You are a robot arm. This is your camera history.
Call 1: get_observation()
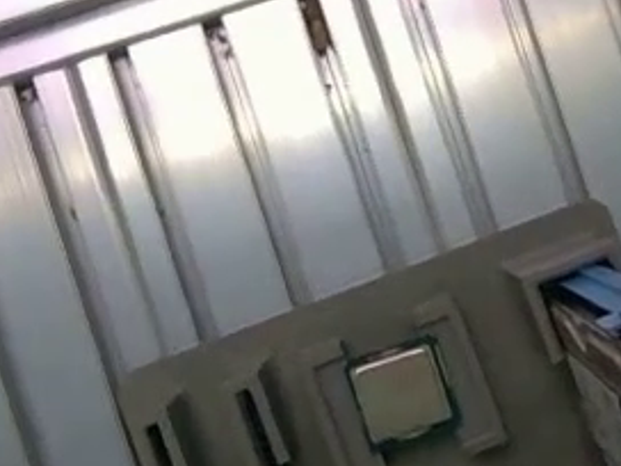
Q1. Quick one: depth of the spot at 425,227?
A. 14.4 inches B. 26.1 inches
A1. A. 14.4 inches

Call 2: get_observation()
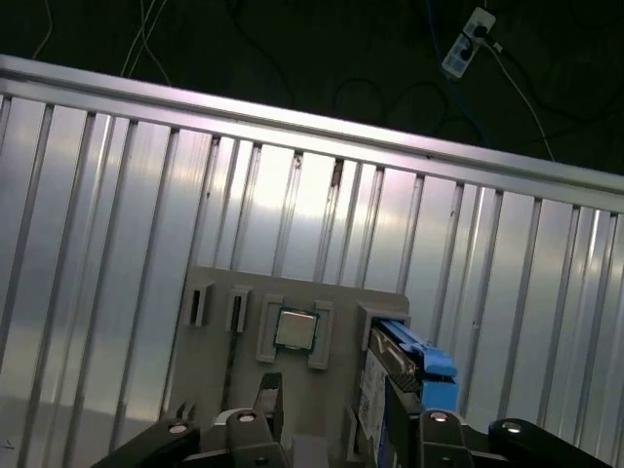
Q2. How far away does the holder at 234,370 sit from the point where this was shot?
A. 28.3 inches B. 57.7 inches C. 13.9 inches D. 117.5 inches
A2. C. 13.9 inches

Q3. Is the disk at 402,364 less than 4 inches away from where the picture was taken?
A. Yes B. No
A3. B. No

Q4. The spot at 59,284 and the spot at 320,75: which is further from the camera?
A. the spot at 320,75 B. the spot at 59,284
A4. A. the spot at 320,75

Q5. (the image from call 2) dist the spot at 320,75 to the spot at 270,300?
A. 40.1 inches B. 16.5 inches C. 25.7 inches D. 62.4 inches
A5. A. 40.1 inches

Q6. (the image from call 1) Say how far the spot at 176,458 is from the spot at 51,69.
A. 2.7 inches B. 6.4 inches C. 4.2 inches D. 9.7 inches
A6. B. 6.4 inches

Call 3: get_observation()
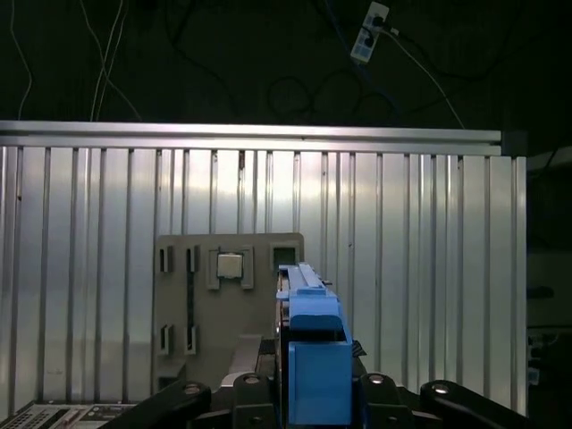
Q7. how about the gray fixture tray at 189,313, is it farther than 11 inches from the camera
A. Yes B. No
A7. A. Yes

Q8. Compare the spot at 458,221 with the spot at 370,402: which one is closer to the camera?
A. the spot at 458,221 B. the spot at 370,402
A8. B. the spot at 370,402

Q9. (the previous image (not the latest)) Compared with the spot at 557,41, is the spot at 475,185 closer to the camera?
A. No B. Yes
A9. B. Yes

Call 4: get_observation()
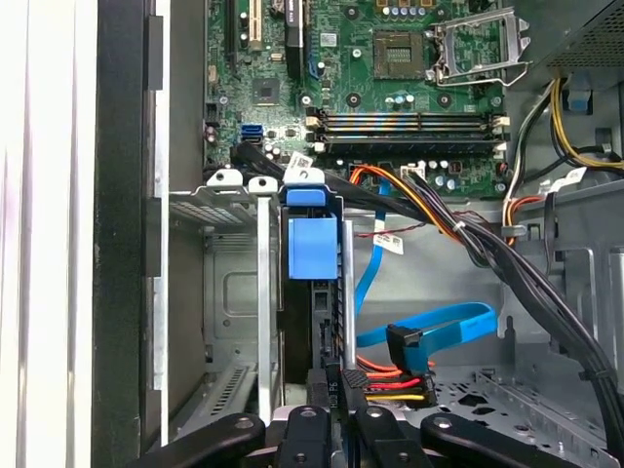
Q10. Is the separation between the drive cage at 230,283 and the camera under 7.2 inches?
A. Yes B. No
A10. B. No

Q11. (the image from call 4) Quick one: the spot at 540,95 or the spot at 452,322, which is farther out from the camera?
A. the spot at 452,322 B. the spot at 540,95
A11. B. the spot at 540,95

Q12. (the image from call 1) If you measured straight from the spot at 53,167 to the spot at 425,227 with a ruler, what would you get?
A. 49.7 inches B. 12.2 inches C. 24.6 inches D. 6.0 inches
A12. D. 6.0 inches

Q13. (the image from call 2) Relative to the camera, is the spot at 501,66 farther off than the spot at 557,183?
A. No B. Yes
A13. B. Yes

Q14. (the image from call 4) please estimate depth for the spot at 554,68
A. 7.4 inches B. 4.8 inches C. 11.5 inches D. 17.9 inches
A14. C. 11.5 inches

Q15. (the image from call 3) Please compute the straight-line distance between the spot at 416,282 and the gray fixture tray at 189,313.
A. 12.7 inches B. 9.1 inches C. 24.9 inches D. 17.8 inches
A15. A. 12.7 inches

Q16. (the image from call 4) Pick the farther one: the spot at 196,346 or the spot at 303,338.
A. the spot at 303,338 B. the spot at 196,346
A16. B. the spot at 196,346

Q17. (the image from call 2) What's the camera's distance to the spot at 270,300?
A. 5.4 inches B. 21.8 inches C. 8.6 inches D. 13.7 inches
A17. D. 13.7 inches

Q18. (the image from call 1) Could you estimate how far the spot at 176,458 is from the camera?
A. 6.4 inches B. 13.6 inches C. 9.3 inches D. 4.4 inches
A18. B. 13.6 inches

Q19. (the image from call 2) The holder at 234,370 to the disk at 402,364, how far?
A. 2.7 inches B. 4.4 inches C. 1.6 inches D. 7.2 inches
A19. D. 7.2 inches

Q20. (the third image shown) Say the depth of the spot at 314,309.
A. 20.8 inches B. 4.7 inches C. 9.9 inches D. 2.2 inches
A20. B. 4.7 inches

